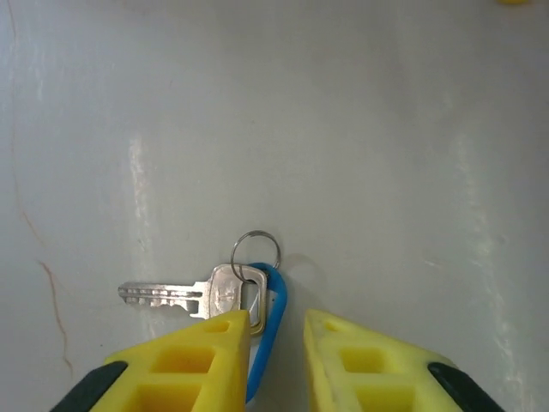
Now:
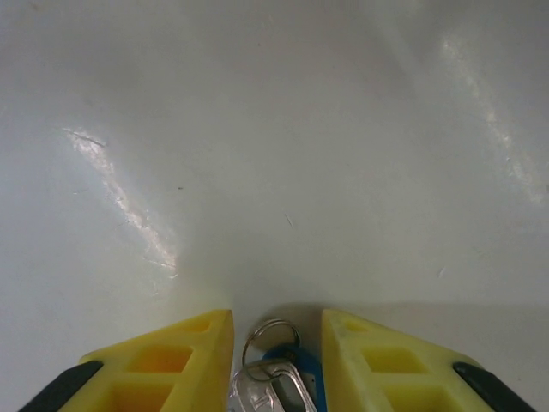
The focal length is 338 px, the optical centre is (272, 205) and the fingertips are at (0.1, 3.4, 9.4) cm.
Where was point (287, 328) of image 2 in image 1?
[270, 244]
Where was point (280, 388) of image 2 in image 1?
[246, 293]
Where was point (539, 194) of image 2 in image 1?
[493, 241]
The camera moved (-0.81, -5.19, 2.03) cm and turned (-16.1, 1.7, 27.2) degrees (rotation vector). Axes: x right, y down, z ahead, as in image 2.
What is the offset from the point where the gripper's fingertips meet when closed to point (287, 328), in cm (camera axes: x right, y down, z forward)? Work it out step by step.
Match in image 1: (270, 244)
Lens distortion: small
With the camera's turn undone = (270, 244) rotated by (16.1, -1.7, -27.2) degrees = (256, 151)
Parallax in y = 151 - 328 = -177 px
Pixels from centre = 151 - 205 = -54 px
Depth = (focal length · move down - pixels from centre · move ahead) / parallax = (338 · (-5.19) - (-54) · 2.03) / (-177) = (-1754.22 - (-109.62)) / (-177) = -1644.6 / (-177) = 9.3 cm
Right of the camera = (x - centre x) · depth / focal length = (287 - 272) · 9.3 / 338 = 0.4 cm
Down from the camera = (y - centre y) · depth / focal length = (328 - 205) · 9.3 / 338 = 3.4 cm
Offset = (right, down, depth) - fingertips = (0.4, 3.4, 9.3) - (0.1, 3.4, 9.4) = (0.3, 0.0, -0.1) cm
Between the fingers? yes
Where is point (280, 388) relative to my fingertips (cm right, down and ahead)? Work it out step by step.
Match in image 1: (246, 293)
Lens distortion: small
With the camera's turn undone = (246, 293) rotated by (16.1, -1.7, -27.2) degrees = (257, 204)
Parallax in y = 204 - 388 = -184 px
Pixels from centre = 204 - 205 = -1 px
Depth = (focal length · move down - pixels from centre · move ahead) / parallax = (338 · (-5.19) - (-1) · 2.03) / (-184) = (-1754.22 - (-2.03)) / (-184) = -1752.19 / (-184) = 9.5 cm
Right of the camera = (x - centre x) · depth / focal length = (280 - 272) · 9.5 / 338 = 0.2 cm
Down from the camera = (y - centre y) · depth / focal length = (388 - 205) · 9.5 / 338 = 5.1 cm
Offset = (right, down, depth) - fingertips = (0.2, 5.1, 9.5) - (0.1, 3.4, 9.4) = (0.1, 1.7, 0.1) cm
Between the fingers? maybe
